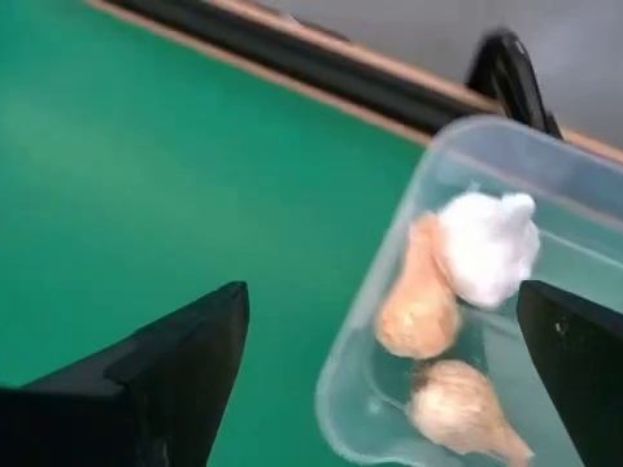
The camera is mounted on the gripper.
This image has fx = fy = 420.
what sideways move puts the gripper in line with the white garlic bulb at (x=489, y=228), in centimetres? right 5.6
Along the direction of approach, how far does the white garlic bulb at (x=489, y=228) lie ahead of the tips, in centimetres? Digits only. 7.8
